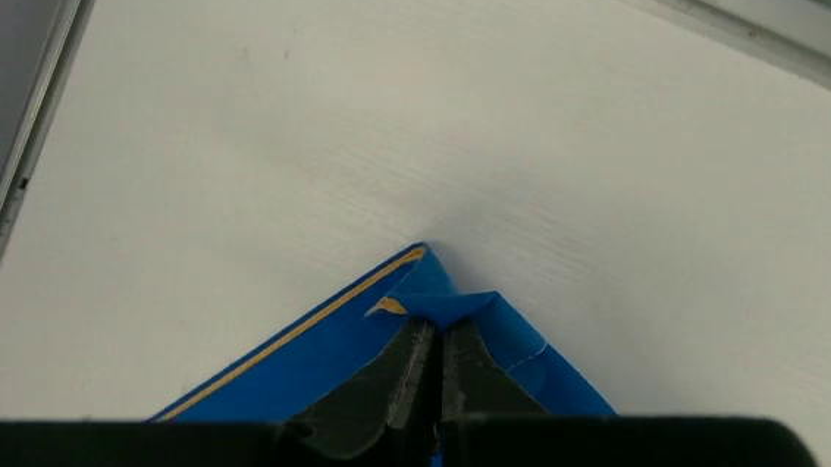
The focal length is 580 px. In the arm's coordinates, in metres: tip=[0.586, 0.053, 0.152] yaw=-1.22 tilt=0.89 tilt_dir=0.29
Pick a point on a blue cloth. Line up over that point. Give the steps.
Blue cloth: pixel (275, 378)
Where the gripper would land: (432, 295)
Gap right in the picture ≈ -0.072 m
Gap up in the picture ≈ -0.037 m
Picture right, in the arm's axes = (cos(yaw), sin(yaw)) = (cos(-1.22), sin(-1.22)) = (0.344, -0.939)
Picture up, in the arm's axes = (-sin(yaw), cos(yaw)) = (0.939, 0.344)
Move = gap right · picture right + gap up · picture up = -0.072 · (0.344, -0.939) + (-0.037) · (0.939, 0.344) = (-0.060, 0.055) m
Goal = tip + move = (0.586, 0.053) + (-0.060, 0.055) = (0.526, 0.108) m
Distance to move = √((-0.060)² + 0.055²) = 0.081 m
Already lined up (within 0.02 m)? 0.081 ≥ 0.02, so no
